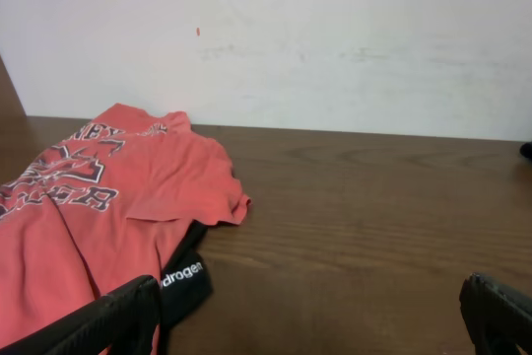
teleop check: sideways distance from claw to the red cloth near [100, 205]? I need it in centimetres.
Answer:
Left 23 centimetres.
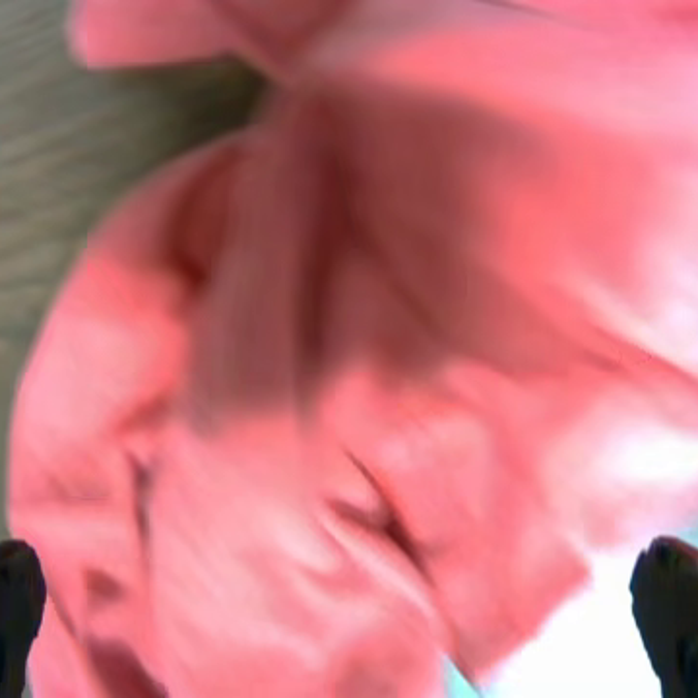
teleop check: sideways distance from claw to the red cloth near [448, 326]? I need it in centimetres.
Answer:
Right 4 centimetres.
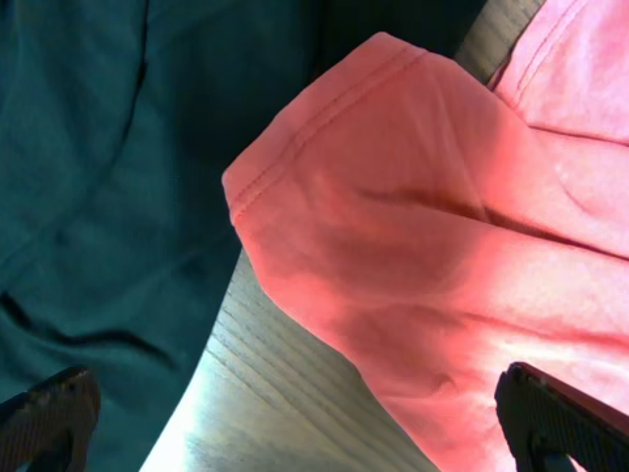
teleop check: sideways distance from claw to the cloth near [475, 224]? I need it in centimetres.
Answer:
Right 10 centimetres.
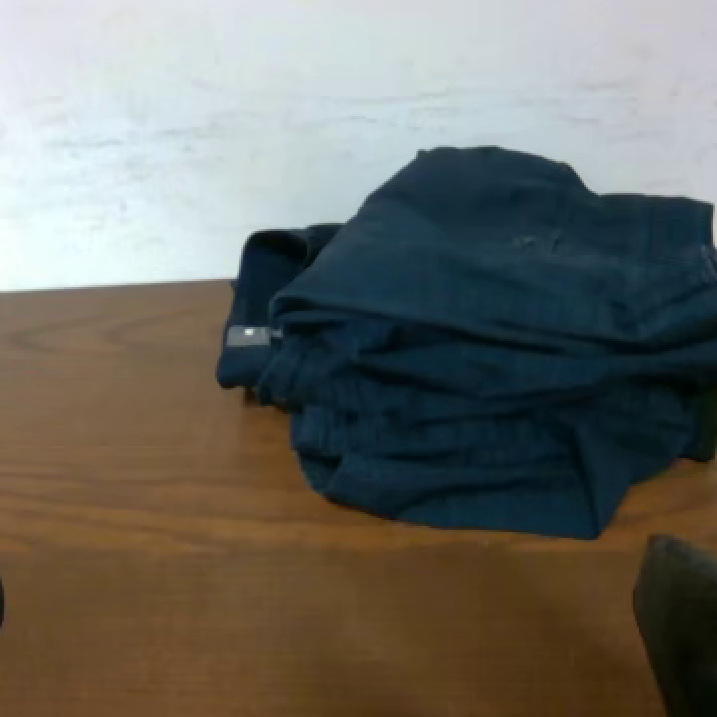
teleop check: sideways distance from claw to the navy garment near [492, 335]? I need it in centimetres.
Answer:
Right 9 centimetres.
